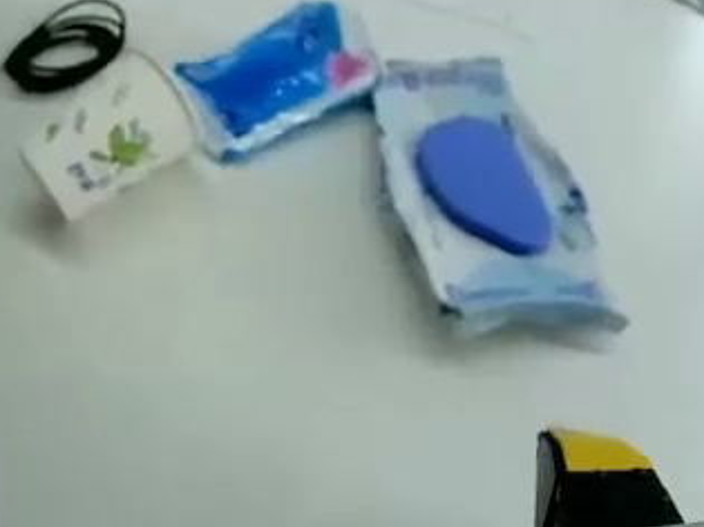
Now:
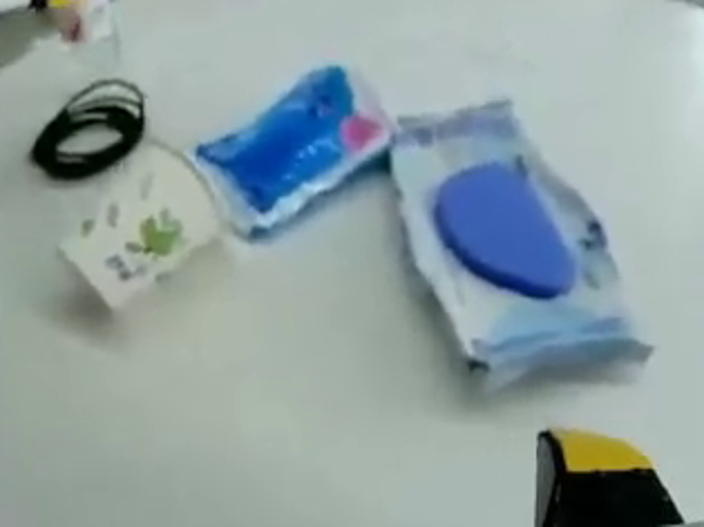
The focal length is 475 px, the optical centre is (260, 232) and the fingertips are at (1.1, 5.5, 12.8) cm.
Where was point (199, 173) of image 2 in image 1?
[176, 89]
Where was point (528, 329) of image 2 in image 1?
[503, 283]
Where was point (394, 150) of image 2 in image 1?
[378, 91]
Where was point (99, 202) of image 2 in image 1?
[68, 108]
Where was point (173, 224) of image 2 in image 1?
[142, 135]
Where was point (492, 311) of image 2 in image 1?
[468, 260]
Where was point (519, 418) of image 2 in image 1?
[489, 373]
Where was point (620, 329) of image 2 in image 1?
[594, 296]
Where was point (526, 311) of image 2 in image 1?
[502, 265]
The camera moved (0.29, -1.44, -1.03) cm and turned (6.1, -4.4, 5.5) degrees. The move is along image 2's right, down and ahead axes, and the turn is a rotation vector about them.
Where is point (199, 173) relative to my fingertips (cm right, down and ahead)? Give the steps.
In image 1: (176, 89)
Lens distortion: too large to triangulate
Depth by eye ≈ 24.3 cm
Right of the camera = (x − centre x) × depth ÷ focal length = (199 − 260) × 24.3 ÷ 475 = -3.1 cm
Down from the camera = (y − centre y) × depth ÷ focal length = (173 − 232) × 24.3 ÷ 475 = -3.0 cm
From the fingertips = (right, down, depth) − fingertips = (-3.1, -3.0, 24.3) − (1.1, 5.5, 12.8) = (-4.2, -8.5, 11.5) cm
Would closing now pinch that exact spot? no
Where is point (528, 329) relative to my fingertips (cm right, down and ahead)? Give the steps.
In image 1: (503, 283)
Lens distortion: too large to triangulate
Depth by eye ≈ 19.2 cm
Right of the camera ≈ 12.4 cm
Down from the camera ≈ 4.5 cm
From the fingertips = (right, down, depth) − fingertips = (12.4, 4.5, 19.2) − (1.1, 5.5, 12.8) = (11.3, -1.0, 6.4) cm
Would closing now pinch that exact spot? no
